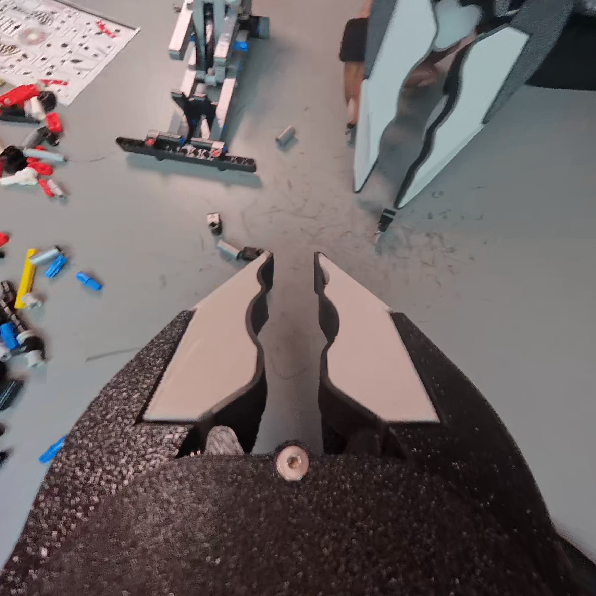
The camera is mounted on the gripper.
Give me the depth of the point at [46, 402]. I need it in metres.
0.158m
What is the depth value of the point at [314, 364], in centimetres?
16.8cm
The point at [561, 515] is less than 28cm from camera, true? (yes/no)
yes
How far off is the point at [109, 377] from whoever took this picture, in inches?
6.4in
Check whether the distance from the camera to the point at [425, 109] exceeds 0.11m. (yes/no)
yes
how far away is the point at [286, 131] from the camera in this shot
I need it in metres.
0.206m
